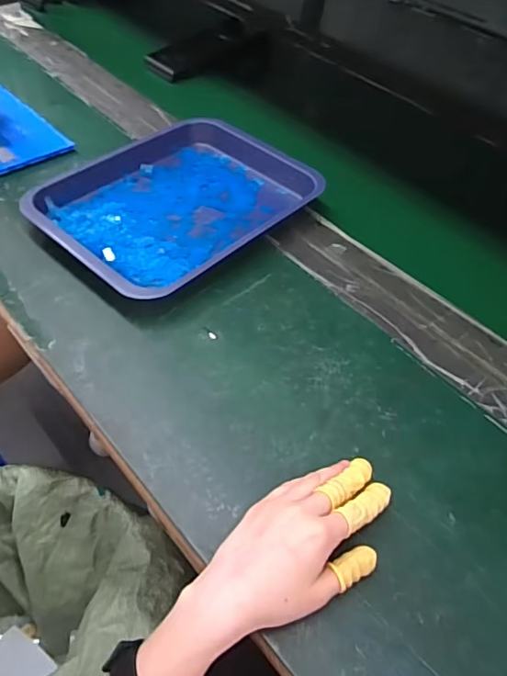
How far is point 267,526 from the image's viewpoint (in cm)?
32.6

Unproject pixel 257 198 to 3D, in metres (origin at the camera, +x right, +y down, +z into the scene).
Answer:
(0.005, -0.166, 0.615)

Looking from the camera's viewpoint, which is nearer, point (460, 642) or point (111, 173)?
point (460, 642)

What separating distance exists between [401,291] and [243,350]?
7.28 inches

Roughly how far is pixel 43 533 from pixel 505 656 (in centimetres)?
57.8

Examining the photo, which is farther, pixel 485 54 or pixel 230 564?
pixel 485 54

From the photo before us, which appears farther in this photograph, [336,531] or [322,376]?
[322,376]

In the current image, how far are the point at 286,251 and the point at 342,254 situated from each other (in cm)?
6.2

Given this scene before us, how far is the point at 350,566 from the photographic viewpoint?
0.33 m

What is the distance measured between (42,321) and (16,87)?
480 mm

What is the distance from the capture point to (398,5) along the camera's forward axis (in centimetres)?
136.6

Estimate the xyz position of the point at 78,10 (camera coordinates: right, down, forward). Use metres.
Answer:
(-0.348, -0.652, 1.026)

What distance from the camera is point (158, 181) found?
62.2cm

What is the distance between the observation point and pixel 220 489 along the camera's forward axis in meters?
0.38

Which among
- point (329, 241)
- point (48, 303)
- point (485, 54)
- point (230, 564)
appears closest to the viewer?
point (230, 564)

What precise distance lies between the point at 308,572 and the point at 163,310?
0.895ft

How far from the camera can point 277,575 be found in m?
0.31

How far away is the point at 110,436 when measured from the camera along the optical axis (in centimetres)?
40.1

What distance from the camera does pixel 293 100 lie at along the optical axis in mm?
1672

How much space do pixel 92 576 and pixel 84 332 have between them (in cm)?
43.5

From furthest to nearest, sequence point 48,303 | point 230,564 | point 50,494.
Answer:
point 50,494
point 48,303
point 230,564

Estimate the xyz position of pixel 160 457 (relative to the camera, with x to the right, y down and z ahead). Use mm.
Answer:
(-71, 91, 393)

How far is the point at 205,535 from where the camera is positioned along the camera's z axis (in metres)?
0.35
